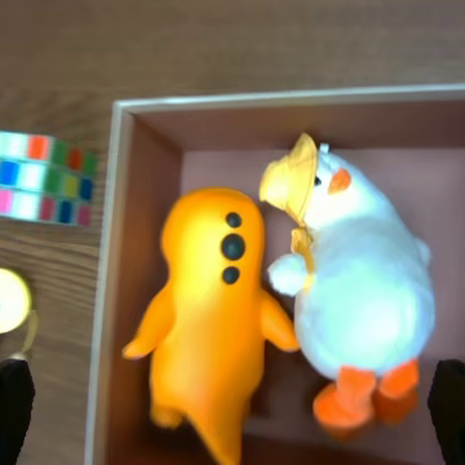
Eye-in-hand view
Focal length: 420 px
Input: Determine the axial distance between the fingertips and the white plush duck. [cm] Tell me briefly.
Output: About 10.3cm along the axis.
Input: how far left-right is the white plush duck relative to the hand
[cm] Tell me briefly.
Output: 6.1cm right, roughly.
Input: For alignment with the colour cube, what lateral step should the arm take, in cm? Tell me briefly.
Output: Best guess: 12.5cm left.
